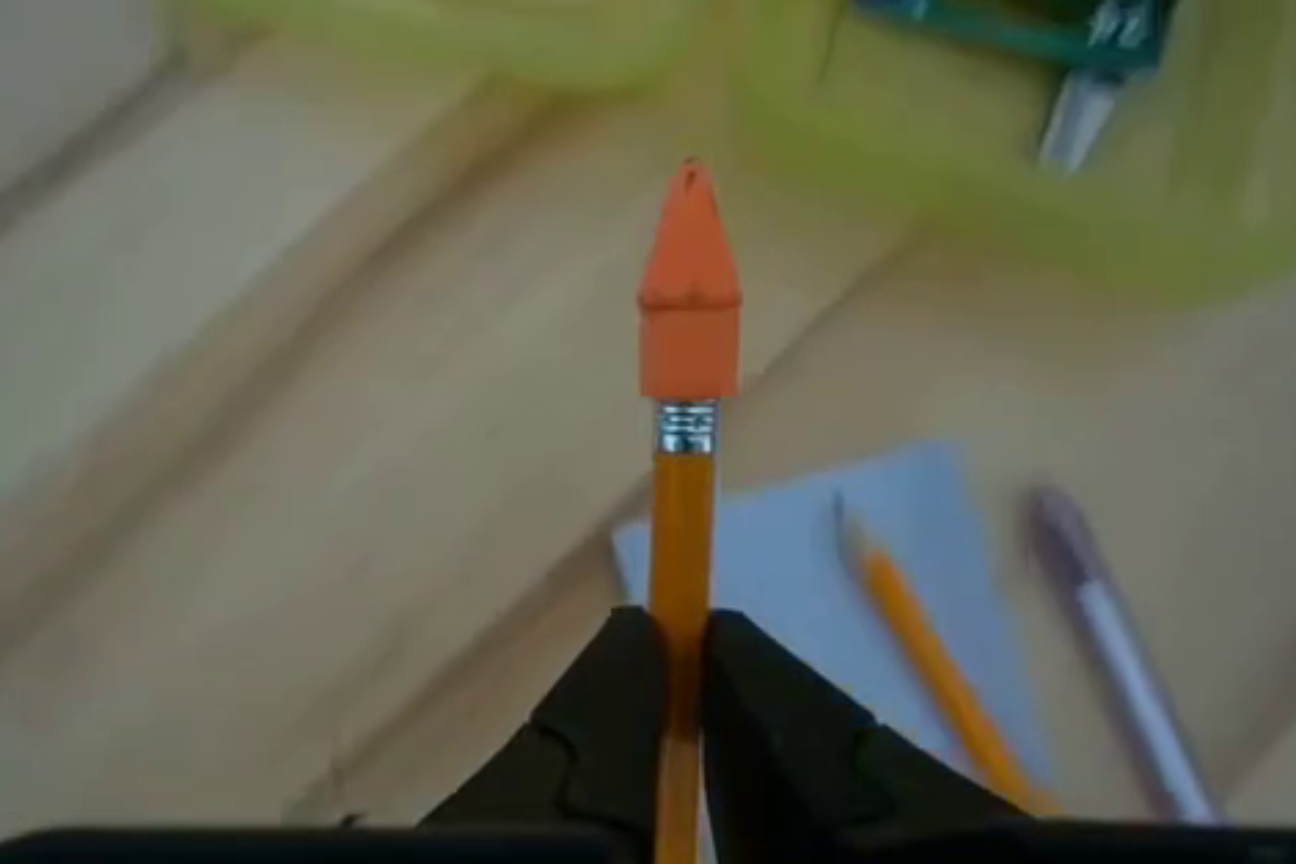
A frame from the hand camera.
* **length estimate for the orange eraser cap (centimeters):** 2.5
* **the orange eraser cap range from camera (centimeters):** 9.1
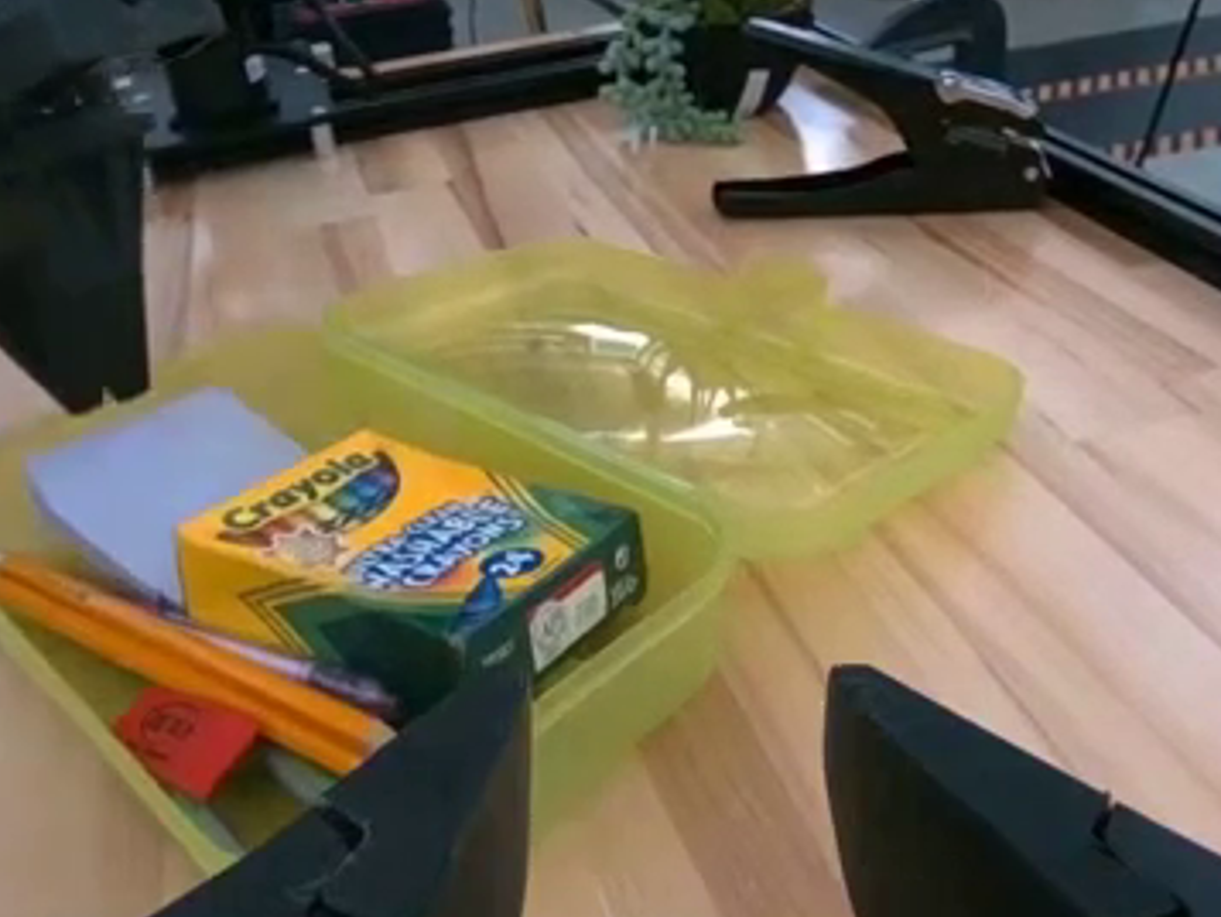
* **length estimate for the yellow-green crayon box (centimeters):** 10.9
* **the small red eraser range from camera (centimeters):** 26.1
